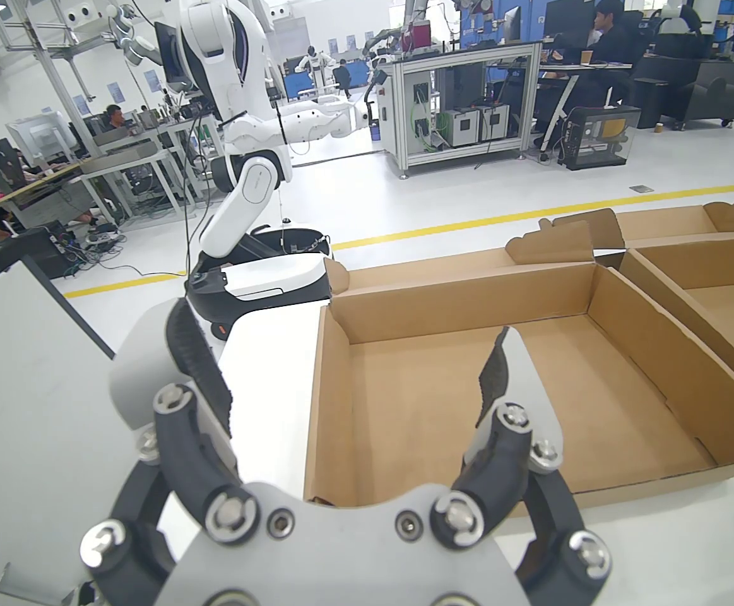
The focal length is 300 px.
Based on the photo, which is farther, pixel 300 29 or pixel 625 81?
pixel 300 29

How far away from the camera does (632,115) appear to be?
2.464 m

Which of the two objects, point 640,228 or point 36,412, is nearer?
point 36,412

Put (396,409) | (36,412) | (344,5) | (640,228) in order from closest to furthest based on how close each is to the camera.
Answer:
(396,409)
(36,412)
(640,228)
(344,5)

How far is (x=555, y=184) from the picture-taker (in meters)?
2.471

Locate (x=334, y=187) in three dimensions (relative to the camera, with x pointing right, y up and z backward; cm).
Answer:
(-33.3, 117.0, -307.8)

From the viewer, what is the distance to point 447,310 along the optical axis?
372mm

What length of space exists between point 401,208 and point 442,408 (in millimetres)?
2376

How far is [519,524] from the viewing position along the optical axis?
21.4 cm

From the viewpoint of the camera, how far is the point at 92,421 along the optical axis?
419mm

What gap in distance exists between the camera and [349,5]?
3.953 metres

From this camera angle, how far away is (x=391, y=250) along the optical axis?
2034 mm

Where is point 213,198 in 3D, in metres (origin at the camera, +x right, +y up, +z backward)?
(-1.726, 1.182, -3.284)

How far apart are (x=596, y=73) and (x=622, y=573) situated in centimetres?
356.1

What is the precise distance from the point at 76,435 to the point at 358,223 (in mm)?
2219

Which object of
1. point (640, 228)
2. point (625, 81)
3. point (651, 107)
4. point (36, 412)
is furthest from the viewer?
point (651, 107)

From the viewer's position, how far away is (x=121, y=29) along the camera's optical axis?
2628mm

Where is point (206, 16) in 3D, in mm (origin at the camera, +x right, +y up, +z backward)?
(-454, 817, -794)

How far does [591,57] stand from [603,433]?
336.9cm

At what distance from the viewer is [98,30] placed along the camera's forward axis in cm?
292.4

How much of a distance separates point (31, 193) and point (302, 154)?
120.27 inches

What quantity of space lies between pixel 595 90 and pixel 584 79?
0.133 m

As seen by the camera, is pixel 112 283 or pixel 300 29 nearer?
pixel 112 283
